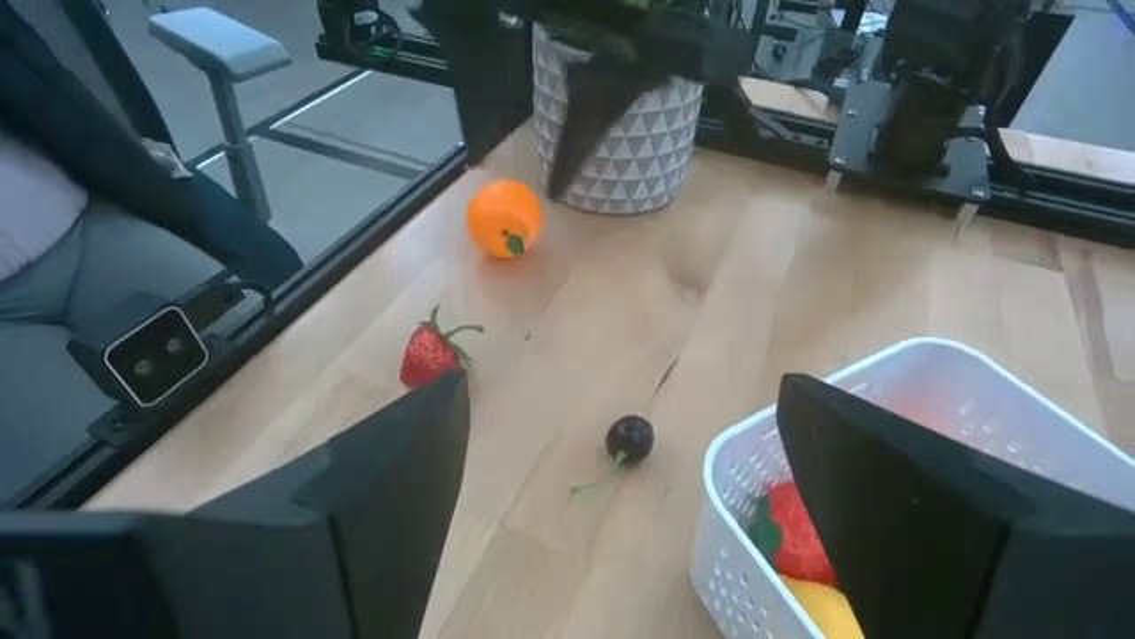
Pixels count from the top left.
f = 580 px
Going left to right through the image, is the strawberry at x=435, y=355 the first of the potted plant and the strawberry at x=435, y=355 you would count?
yes
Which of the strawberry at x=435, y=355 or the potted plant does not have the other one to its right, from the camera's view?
the potted plant
